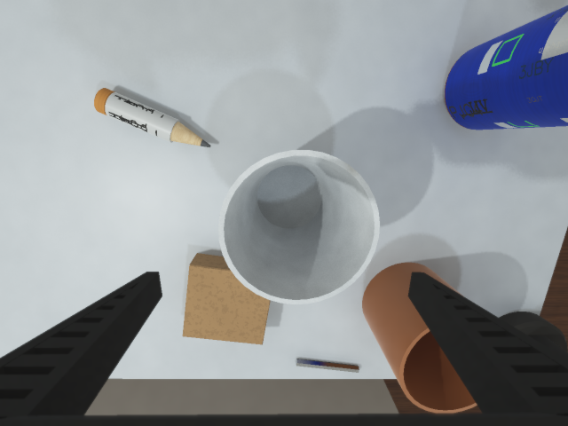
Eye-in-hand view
The z-distance from the camera to the mug located at column 401, row 335 is 207 millimeters.
The z-distance from the camera to the box located at column 222, row 304 is 249 millimeters.
The z-distance from the camera to the cup located at column 298, row 226 is 258 millimeters.
The z-distance from the camera to the can located at column 567, row 69 is 136 millimeters.
The z-distance from the camera to the spot at pixel column 556, row 311 is 1096 millimeters.
The z-distance from the camera to the marker located at column 145, row 118 is 216 millimeters.
Measured from the camera, the spot at pixel column 145, row 84 is 228 millimeters away.
